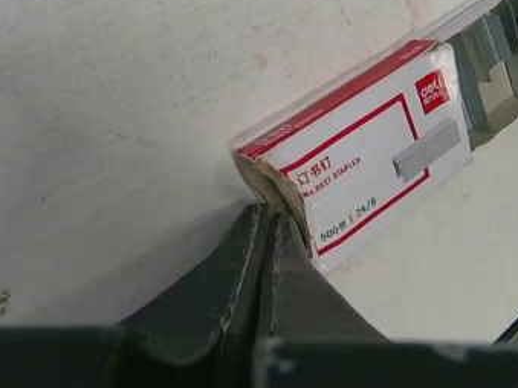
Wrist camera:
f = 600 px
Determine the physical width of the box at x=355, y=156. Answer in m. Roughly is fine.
0.04

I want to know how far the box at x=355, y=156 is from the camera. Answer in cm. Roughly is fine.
15

